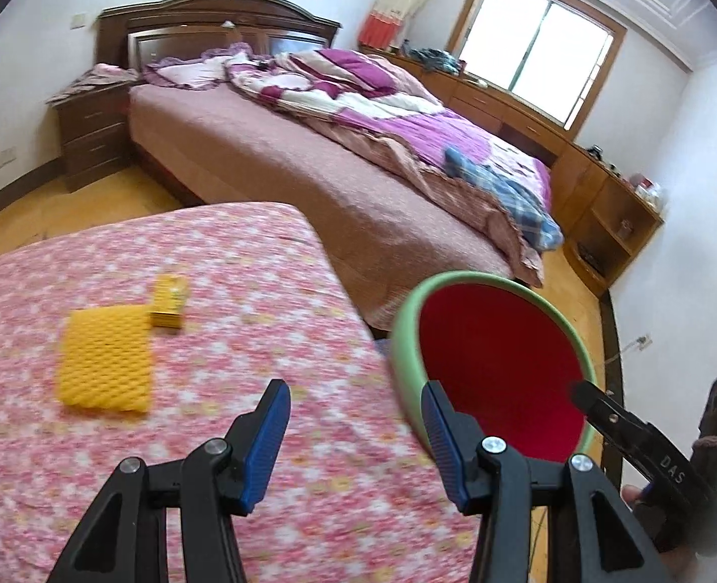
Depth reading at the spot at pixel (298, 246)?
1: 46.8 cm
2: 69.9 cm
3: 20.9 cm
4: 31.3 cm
4

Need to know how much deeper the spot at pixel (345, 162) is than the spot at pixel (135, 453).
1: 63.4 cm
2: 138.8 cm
1

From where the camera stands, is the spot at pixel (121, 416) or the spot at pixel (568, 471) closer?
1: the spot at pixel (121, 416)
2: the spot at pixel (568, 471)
2

